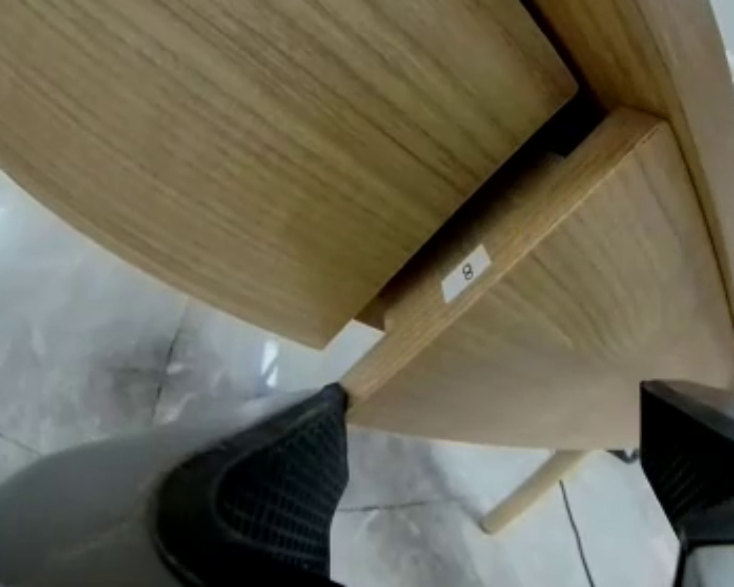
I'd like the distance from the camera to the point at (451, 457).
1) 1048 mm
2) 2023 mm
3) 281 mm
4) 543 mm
4)
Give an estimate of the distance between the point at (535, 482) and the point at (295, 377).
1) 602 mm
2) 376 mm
2)
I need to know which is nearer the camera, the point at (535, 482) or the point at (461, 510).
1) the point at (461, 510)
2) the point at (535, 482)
2)
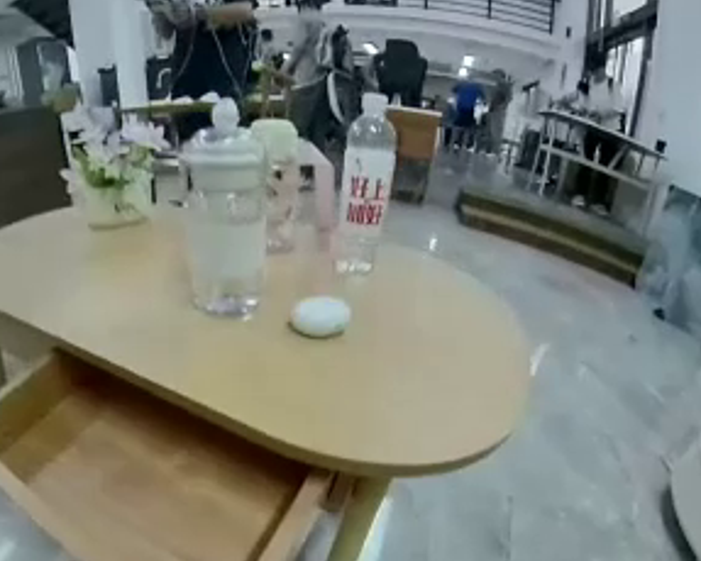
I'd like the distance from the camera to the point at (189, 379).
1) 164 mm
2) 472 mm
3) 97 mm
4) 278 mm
4)
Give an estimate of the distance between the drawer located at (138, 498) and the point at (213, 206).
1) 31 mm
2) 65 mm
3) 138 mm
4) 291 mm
4)
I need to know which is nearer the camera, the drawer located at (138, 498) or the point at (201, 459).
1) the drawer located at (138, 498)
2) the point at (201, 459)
1)
